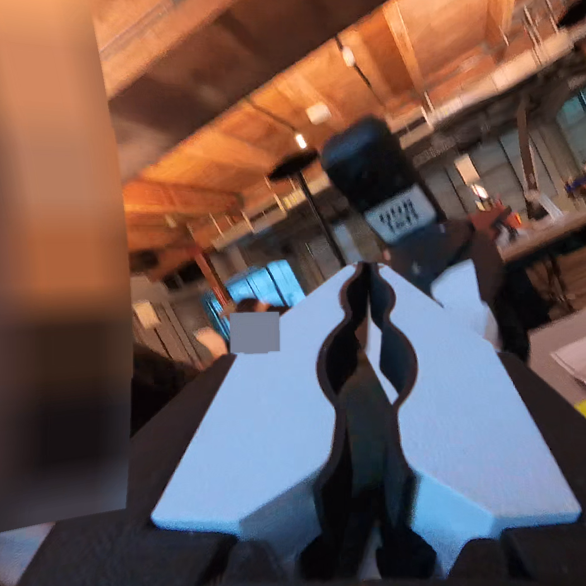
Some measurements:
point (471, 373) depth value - 8 cm
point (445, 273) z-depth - 24 cm
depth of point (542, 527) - 6 cm
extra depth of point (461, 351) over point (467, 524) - 3 cm
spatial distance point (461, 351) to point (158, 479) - 6 cm
